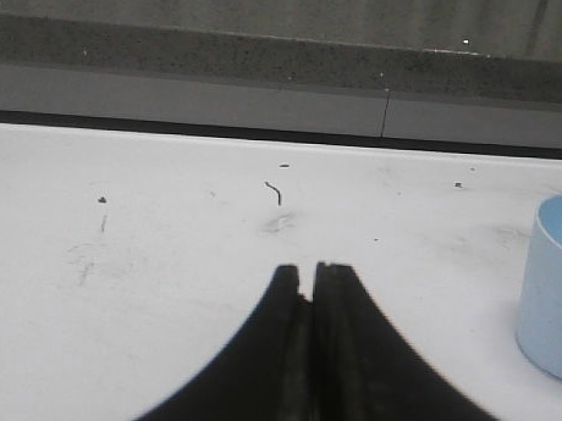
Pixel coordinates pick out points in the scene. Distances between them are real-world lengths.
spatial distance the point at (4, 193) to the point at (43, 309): 5 inches
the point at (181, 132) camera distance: 21 inches
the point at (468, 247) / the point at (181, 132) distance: 11 inches
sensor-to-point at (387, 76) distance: 20 inches
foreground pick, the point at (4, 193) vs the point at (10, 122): the point at (4, 193)
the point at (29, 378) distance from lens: 12 inches
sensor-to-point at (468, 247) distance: 17 inches
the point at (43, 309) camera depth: 14 inches
